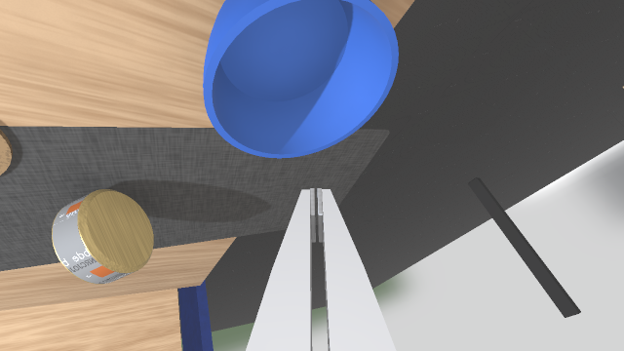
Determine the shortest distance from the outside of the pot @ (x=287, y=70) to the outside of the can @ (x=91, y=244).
Roughly 5.8 inches
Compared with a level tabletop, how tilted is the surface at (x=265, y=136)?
Roughly 80 deg
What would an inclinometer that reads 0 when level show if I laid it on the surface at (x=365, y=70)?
Roughly 78 deg
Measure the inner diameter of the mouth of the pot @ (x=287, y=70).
Roughly 4.8 inches
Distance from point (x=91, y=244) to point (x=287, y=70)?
Roughly 8.5 inches
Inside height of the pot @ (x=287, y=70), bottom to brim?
Roughly 2.1 inches
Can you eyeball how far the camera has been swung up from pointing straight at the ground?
Roughly 58 deg
